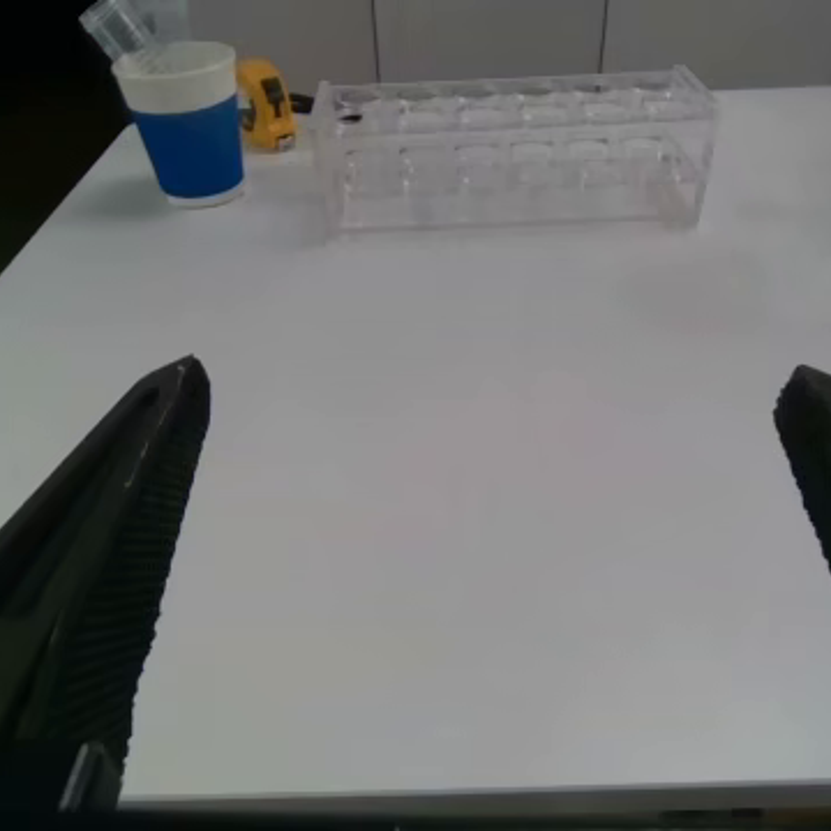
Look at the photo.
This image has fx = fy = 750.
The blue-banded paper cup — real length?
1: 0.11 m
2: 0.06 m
1
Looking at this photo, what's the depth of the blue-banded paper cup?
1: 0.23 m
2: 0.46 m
2
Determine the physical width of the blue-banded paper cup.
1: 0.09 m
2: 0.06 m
2
